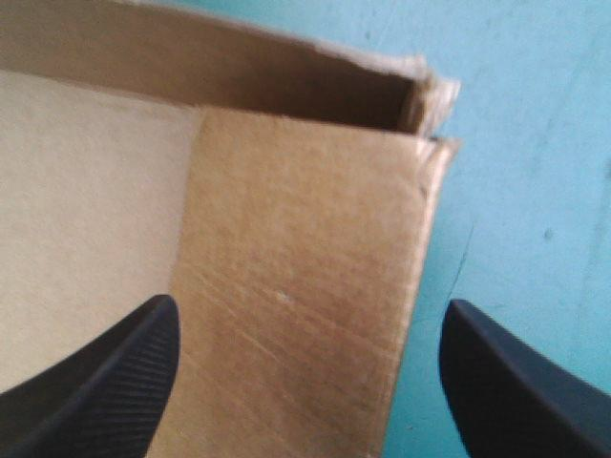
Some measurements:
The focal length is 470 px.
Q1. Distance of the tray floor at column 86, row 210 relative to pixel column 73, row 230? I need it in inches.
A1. 0.5in

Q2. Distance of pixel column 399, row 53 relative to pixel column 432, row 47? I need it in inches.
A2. 0.6in

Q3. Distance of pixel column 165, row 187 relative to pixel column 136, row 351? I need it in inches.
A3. 5.5in

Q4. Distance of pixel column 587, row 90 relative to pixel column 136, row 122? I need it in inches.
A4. 7.9in

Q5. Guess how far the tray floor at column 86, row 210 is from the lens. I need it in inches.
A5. 9.1in

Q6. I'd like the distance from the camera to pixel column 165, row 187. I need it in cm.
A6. 22.5cm

